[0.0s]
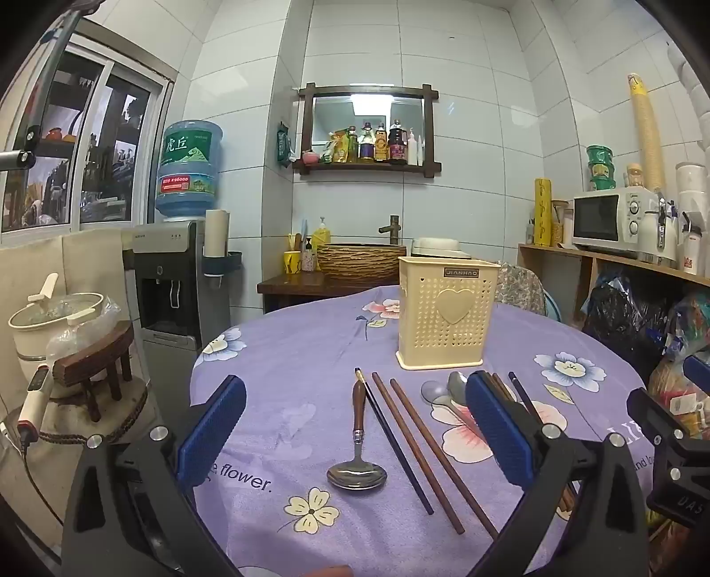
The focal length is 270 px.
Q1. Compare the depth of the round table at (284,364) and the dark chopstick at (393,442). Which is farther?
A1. round table

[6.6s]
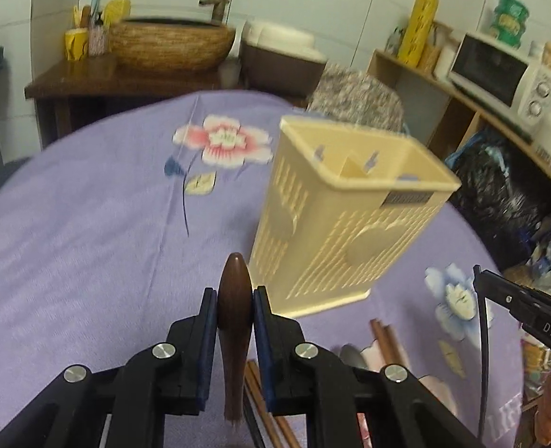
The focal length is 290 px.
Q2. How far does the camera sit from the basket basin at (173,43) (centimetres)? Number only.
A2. 59.2

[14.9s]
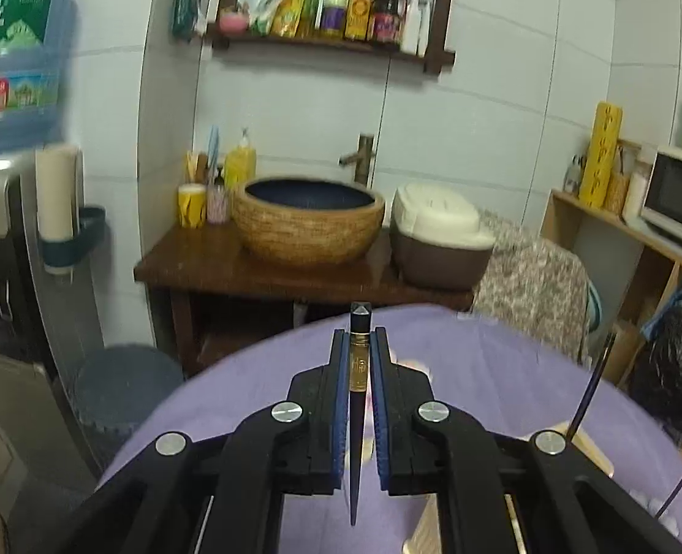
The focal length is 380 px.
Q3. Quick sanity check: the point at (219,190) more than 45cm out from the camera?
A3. Yes

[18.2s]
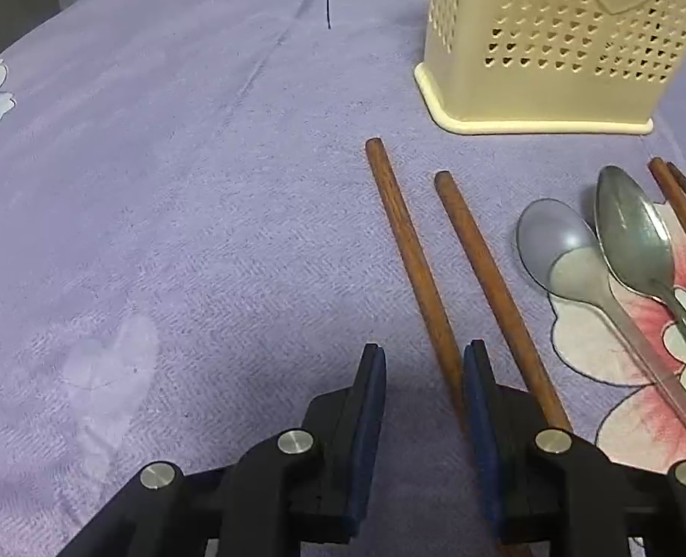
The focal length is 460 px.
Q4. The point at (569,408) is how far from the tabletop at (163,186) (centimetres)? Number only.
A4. 17.1

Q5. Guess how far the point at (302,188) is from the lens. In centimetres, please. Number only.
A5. 17.7

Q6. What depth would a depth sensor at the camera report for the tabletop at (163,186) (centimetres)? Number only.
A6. 17.7

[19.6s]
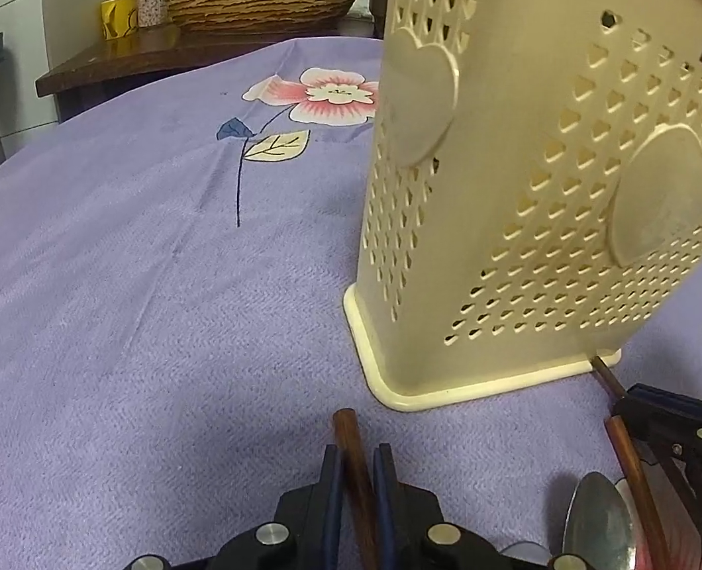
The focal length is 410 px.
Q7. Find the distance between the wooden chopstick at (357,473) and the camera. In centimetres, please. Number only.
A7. 11.7

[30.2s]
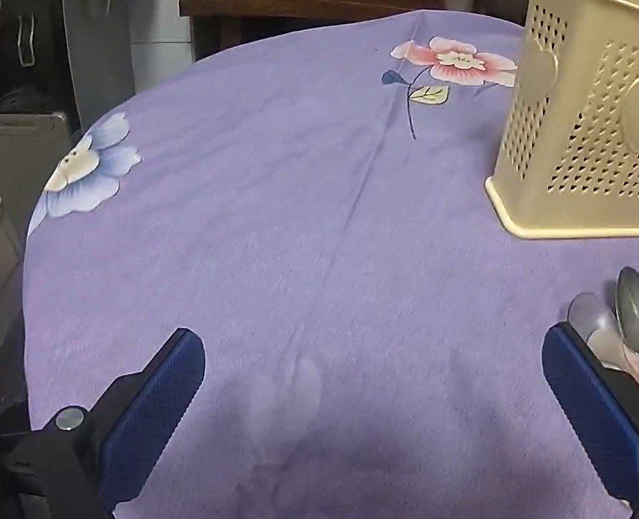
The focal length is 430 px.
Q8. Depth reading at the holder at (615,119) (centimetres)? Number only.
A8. 17.6

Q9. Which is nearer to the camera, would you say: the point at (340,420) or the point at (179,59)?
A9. point at (340,420)

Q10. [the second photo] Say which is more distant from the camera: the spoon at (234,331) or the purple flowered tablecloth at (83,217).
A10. purple flowered tablecloth

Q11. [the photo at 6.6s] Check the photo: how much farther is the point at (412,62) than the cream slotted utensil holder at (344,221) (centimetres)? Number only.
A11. 83.8

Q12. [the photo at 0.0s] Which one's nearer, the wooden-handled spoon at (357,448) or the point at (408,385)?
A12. wooden-handled spoon at (357,448)

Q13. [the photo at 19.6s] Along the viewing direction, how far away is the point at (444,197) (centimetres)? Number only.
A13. 8.3

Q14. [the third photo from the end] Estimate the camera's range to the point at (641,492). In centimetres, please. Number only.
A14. 6.3

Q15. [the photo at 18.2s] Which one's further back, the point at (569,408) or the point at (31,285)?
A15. point at (31,285)

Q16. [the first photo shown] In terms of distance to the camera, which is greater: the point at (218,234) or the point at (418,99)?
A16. point at (418,99)

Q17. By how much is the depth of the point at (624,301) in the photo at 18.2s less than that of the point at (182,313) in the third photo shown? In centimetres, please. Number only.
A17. 70.0

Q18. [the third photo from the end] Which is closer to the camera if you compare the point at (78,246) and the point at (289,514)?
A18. point at (289,514)

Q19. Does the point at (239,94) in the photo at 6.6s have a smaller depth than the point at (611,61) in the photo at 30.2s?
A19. No

